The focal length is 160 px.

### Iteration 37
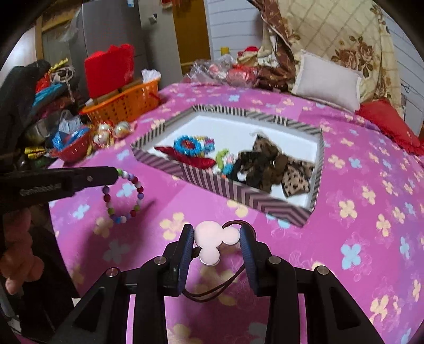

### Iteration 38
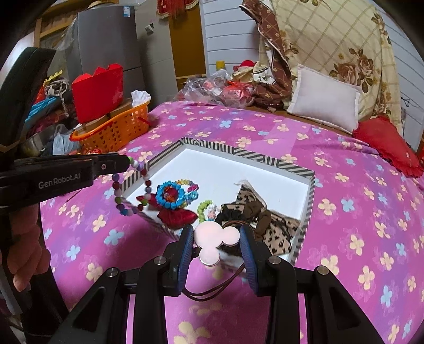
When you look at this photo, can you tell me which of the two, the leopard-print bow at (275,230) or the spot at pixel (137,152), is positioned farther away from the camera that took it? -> The farther one is the spot at pixel (137,152).
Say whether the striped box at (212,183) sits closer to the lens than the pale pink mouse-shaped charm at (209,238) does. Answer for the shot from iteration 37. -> No
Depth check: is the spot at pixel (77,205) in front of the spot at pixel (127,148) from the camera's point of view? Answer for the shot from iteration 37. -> Yes
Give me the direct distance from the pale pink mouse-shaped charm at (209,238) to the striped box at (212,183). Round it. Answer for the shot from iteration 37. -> They're about 10cm apart.
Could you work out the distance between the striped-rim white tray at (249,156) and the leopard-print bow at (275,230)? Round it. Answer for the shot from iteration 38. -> Roughly 18cm.
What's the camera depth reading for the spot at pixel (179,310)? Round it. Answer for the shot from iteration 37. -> Looks like 13cm.
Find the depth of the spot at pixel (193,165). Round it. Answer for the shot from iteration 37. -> About 25cm from the camera.
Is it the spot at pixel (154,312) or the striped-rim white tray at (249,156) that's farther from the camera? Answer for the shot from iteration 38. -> the striped-rim white tray at (249,156)
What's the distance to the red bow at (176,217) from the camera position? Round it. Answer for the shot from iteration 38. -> Somewhere near 25cm.
